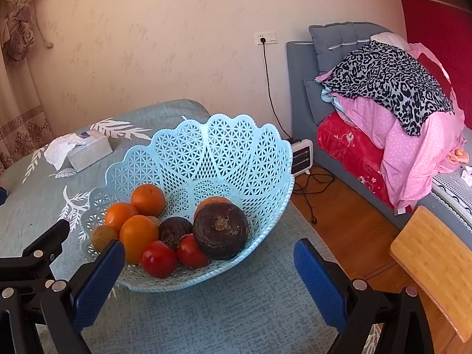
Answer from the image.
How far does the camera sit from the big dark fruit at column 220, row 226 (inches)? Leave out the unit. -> 5.6
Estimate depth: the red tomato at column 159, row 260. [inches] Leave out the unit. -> 5.7
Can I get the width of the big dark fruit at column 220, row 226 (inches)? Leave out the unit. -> 1.5
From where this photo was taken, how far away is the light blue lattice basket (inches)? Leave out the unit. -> 9.4
